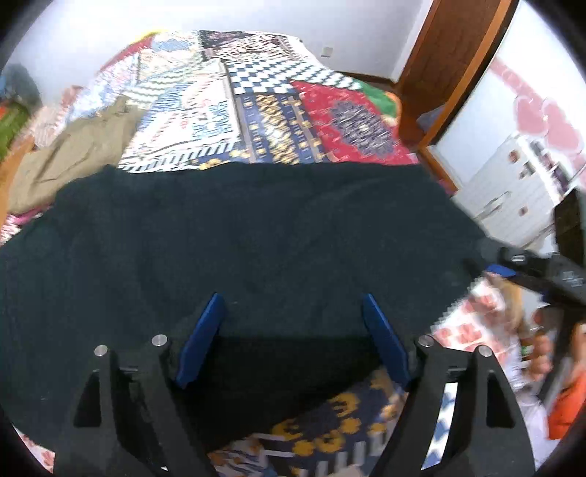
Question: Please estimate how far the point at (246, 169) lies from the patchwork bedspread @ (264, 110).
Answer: roughly 12.1 centimetres

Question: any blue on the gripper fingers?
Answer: Yes, blue strips

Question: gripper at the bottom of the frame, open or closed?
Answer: Open

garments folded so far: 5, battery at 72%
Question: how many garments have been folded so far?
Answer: 5 garments have been folded so far.

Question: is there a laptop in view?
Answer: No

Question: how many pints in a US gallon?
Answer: 8 pints

